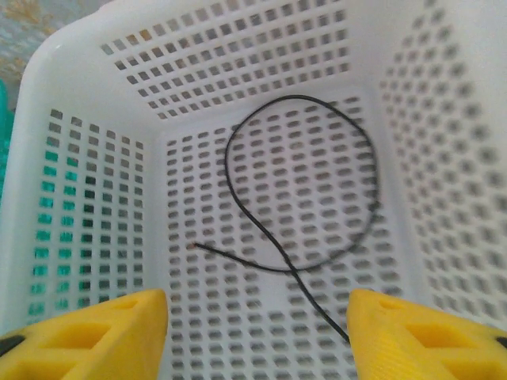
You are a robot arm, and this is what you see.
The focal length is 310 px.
The white basket at x=136, y=93 is located 211 mm from the end effector's fingertips.
From the end effector fingertips to the teal basket at x=5, y=115 it is 210 mm.
